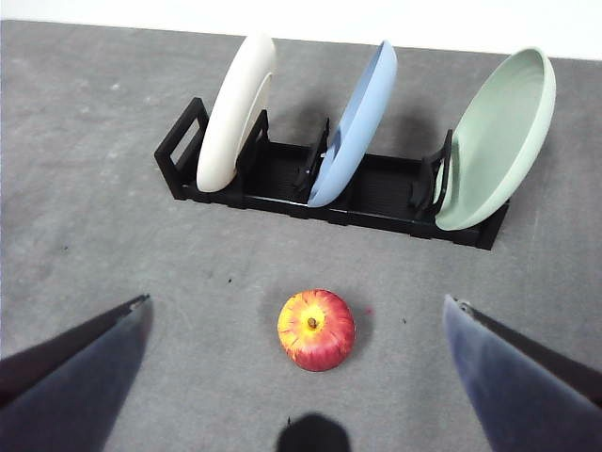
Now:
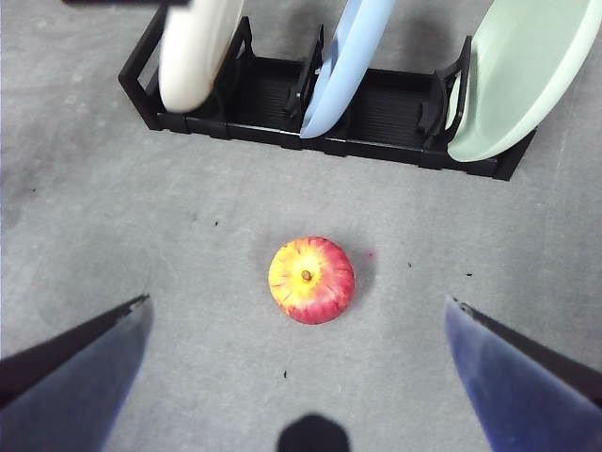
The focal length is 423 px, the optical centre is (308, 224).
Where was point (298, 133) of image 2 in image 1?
[306, 204]
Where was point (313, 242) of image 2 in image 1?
[319, 293]
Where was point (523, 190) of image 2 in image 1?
[503, 259]
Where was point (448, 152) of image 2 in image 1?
[435, 222]
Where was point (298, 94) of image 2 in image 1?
[307, 171]
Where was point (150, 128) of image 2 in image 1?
[176, 198]
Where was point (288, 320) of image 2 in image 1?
[293, 369]
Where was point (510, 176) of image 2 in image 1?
[491, 246]
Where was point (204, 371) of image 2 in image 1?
[212, 416]
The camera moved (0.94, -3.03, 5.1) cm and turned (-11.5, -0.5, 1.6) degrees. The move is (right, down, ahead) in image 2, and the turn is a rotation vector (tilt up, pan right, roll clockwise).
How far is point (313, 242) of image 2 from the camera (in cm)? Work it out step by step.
In image 1: (319, 293)
Lens distortion: small
Without the rotation = (319, 293) rotated by (11.5, 0.5, -1.6) degrees = (323, 207)
Disparity in y = 207 − 242 = -35 px
Pixels from centre = 207 − 224 = -17 px
Depth = (focal length × move down − pixels from centre × move ahead) ÷ disparity = (423 × (-3.03) − (-17) × 5.1) ÷ (-35) = (-1281.69 − (-86.7)) ÷ (-35) = -1194.99 ÷ (-35) = 34.1 cm
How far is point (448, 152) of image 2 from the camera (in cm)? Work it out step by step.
In image 1: (435, 222)
Lens distortion: small
Without the rotation = (435, 222) rotated by (11.5, 0.5, -1.6) degrees = (441, 132)
Disparity in y = 132 − 152 = -20 px
Pixels from centre = 132 − 224 = -92 px
Depth = (focal length × move down − pixels from centre × move ahead) ÷ disparity = (423 × (-3.03) − (-92) × 5.1) ÷ (-20) = (-1281.69 − (-469.2)) ÷ (-20) = -812.49 ÷ (-20) = 40.6 cm
